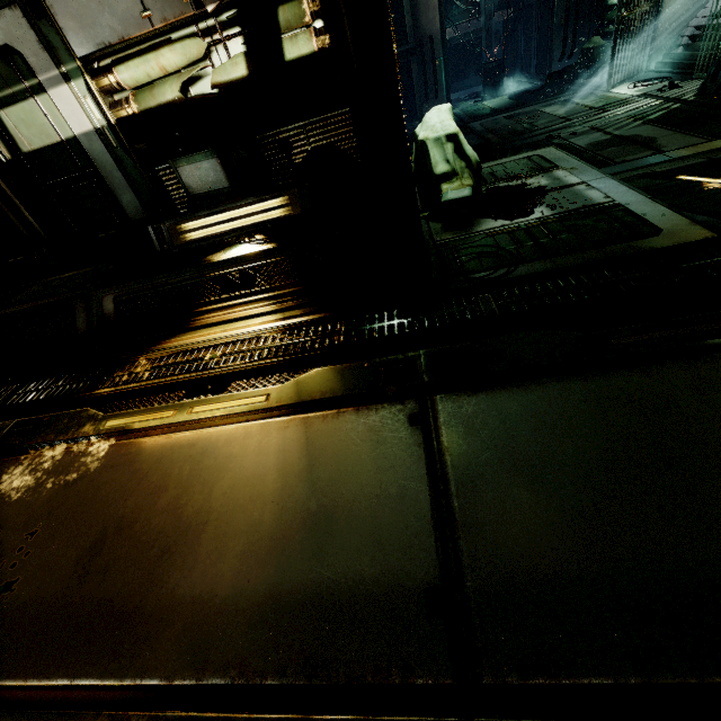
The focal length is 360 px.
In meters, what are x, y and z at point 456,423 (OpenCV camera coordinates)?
(0.55, 0.35, 2.04)

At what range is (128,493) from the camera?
2.27 metres

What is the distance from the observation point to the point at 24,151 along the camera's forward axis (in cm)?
494

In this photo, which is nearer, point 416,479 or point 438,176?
point 416,479

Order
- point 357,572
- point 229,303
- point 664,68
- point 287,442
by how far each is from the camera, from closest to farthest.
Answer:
point 357,572 < point 287,442 < point 229,303 < point 664,68

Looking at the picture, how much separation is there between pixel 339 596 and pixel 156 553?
1058 mm

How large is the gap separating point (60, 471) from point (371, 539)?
2395 mm

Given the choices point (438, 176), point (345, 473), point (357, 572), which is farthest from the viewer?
point (438, 176)

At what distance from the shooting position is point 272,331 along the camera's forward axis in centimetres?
327

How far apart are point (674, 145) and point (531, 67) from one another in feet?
41.2

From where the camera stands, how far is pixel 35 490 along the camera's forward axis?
2508 millimetres

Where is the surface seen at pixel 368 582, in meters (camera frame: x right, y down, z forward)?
(0.04, 0.95, 1.54)

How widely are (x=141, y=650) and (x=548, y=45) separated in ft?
61.9

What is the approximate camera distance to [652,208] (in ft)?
10.8

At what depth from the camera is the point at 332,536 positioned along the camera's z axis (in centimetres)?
173

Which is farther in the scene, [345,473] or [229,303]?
[229,303]

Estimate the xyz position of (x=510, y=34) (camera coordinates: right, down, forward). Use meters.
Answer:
(6.01, -13.04, 14.41)

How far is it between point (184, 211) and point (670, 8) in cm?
1356

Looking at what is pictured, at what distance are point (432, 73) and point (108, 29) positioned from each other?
41.5 feet

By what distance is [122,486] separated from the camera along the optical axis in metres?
2.33

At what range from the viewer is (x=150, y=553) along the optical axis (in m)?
1.91

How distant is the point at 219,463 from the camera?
2268mm
